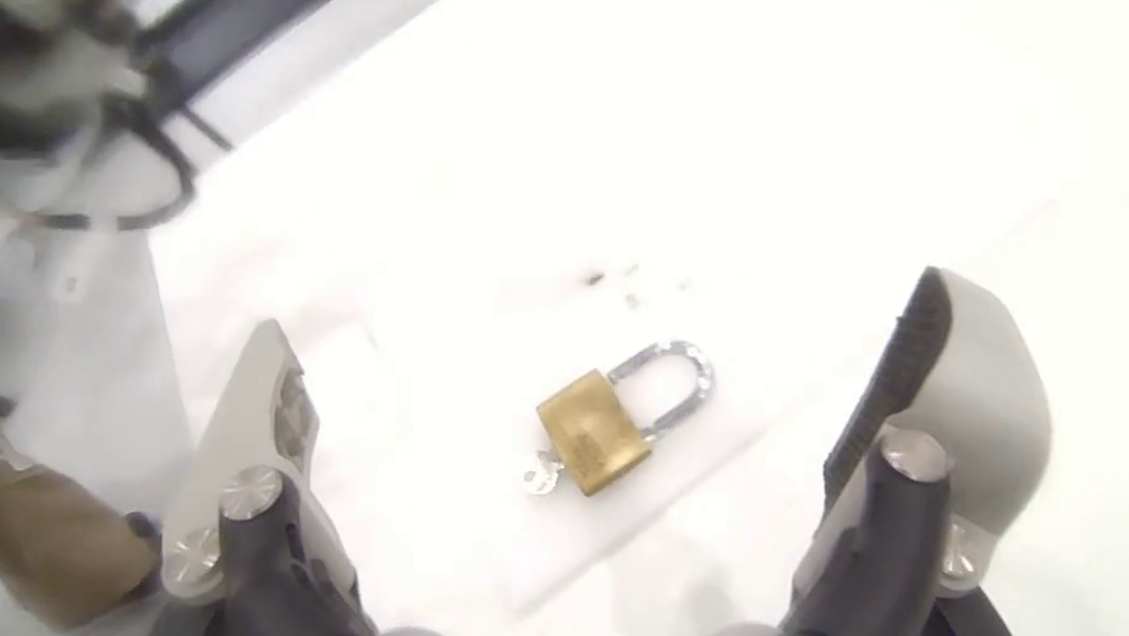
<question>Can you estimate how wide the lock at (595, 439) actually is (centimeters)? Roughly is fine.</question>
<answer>4 cm</answer>
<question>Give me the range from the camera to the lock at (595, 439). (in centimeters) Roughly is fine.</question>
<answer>25 cm</answer>
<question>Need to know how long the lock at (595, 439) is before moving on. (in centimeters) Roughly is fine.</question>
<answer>10 cm</answer>
